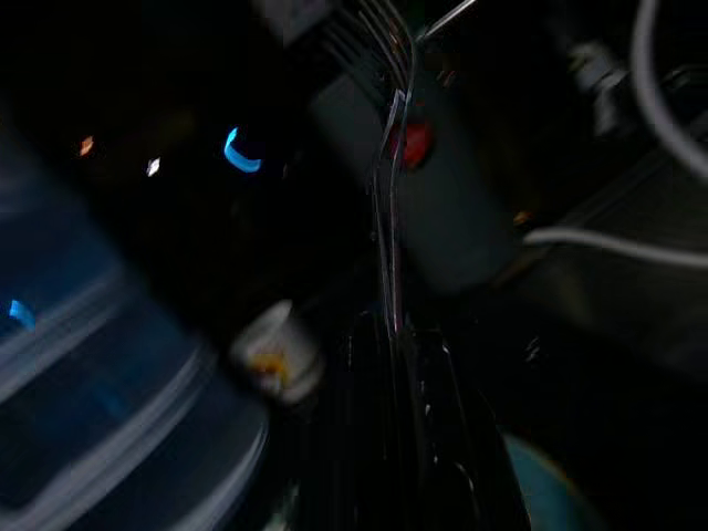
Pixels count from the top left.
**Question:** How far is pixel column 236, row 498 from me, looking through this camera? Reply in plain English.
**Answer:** I'd say 40.2 cm.

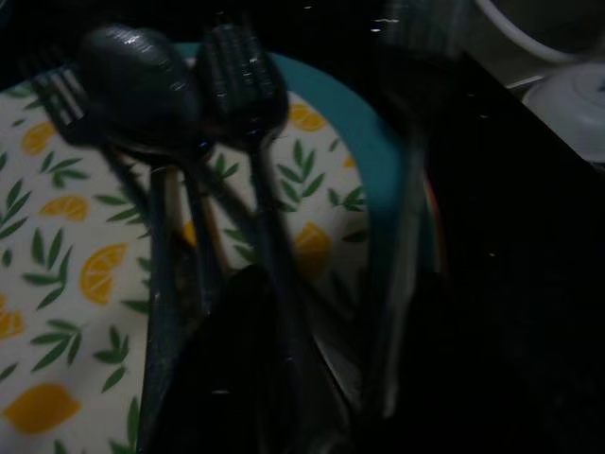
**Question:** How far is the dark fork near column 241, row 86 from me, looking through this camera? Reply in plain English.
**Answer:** I'd say 14.6 cm.

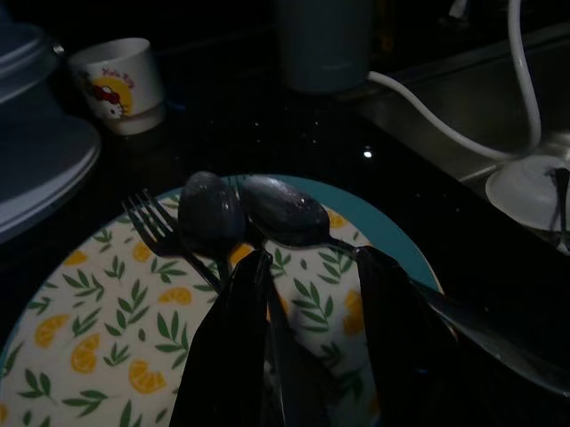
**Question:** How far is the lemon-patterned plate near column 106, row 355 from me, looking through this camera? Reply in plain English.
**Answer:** I'd say 17.6 cm.

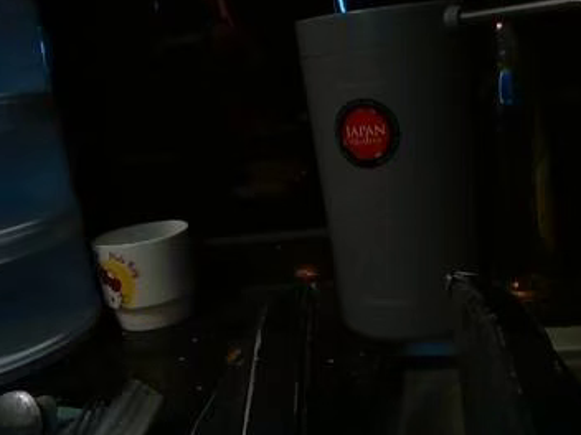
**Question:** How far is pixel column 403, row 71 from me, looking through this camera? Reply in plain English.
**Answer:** I'd say 43.8 cm.

